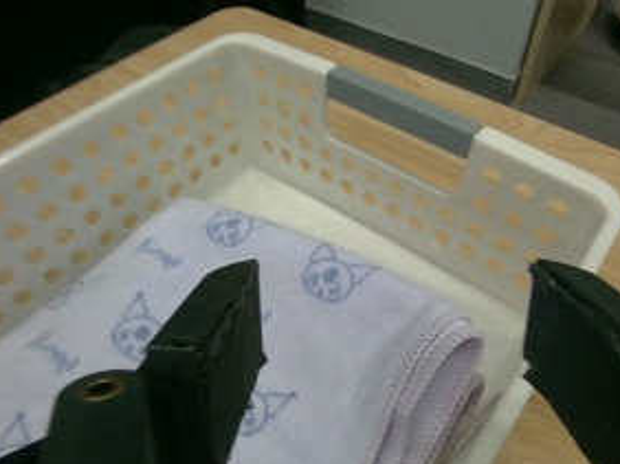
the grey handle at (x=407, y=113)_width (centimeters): 1.5
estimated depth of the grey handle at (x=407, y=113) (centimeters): 20.9
